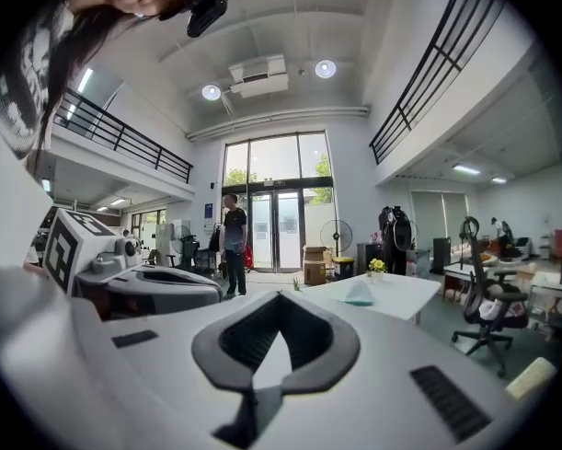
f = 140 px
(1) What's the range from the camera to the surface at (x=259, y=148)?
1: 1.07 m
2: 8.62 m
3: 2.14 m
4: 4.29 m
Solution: 4
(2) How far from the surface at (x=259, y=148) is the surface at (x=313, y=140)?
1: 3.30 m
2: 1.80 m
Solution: 2
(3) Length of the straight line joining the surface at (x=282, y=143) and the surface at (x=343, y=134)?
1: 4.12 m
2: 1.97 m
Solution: 2
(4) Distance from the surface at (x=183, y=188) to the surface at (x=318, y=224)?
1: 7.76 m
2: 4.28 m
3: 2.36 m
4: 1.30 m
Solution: 2
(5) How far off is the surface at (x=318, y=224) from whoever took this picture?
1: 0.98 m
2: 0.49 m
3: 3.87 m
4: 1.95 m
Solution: 3
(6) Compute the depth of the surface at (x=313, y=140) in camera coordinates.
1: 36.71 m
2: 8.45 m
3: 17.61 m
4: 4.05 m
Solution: 4
